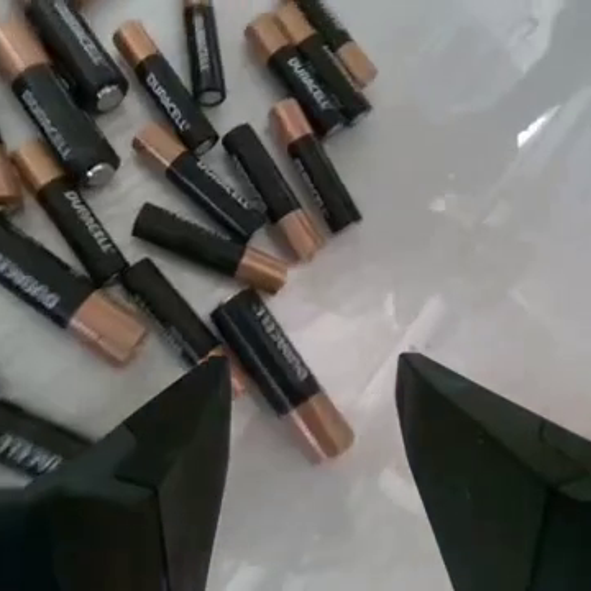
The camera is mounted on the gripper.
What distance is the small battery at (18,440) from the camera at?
119 mm
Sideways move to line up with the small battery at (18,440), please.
left 64 mm
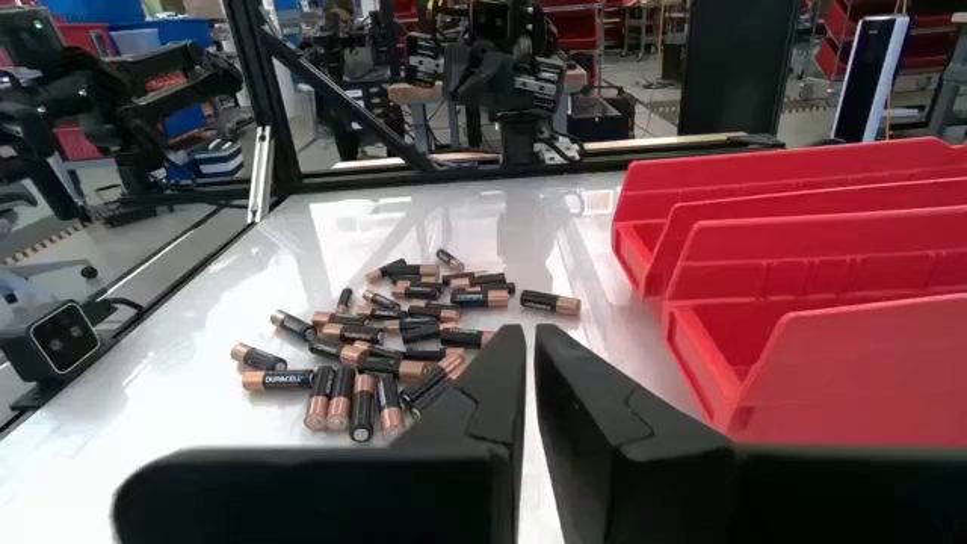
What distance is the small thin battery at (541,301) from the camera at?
397 mm
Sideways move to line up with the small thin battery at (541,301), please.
right 38 mm
